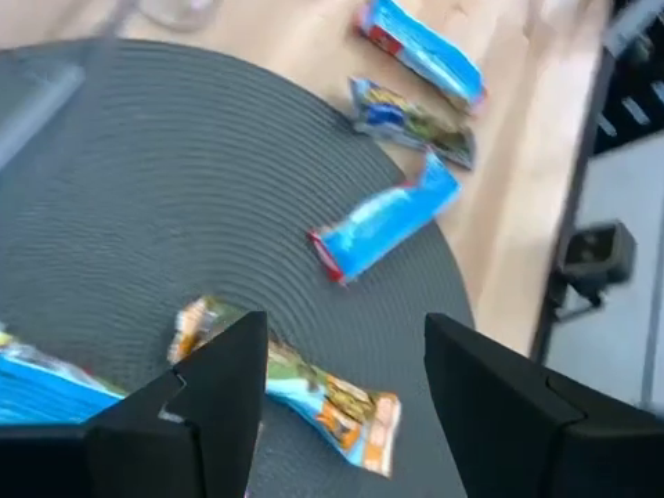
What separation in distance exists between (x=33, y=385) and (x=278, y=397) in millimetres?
106

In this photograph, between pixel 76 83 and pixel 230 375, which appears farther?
pixel 76 83

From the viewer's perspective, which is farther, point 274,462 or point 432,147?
point 432,147

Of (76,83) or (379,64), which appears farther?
(379,64)

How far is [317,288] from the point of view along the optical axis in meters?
0.262

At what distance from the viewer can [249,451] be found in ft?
0.289

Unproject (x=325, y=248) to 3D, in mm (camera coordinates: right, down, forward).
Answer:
(-4, 0, 259)

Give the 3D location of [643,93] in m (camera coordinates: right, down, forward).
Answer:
(0.454, -0.227, 0.678)

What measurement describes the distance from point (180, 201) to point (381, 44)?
199 mm

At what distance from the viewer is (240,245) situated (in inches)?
9.56

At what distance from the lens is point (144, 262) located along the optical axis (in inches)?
8.43

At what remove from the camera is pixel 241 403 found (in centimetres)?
7.9

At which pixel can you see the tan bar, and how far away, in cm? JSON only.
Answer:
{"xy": [329, 403], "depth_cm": 22.5}

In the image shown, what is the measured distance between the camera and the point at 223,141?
0.827 feet

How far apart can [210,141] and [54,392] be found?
0.148 m

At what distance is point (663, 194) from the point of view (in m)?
2.393

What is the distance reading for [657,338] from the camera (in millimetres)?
1953

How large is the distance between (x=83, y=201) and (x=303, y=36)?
18.5 cm
